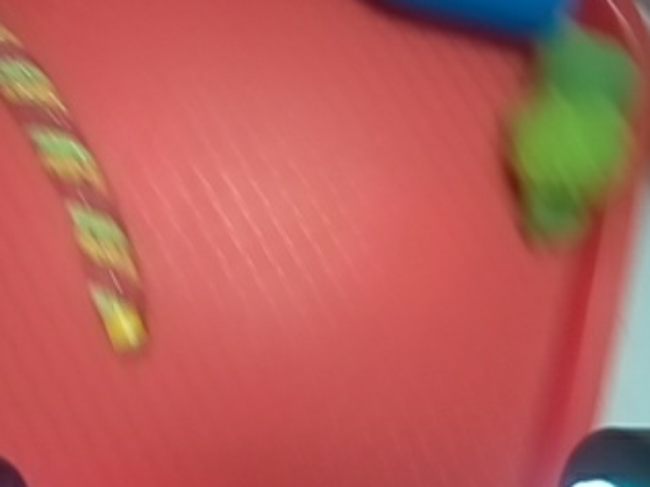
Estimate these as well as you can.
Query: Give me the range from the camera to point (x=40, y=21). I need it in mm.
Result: Approximately 255 mm.
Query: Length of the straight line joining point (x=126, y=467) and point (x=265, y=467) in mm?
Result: I get 49 mm.
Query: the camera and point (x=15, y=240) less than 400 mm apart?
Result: Yep.
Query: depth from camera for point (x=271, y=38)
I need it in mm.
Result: Maybe 266 mm.
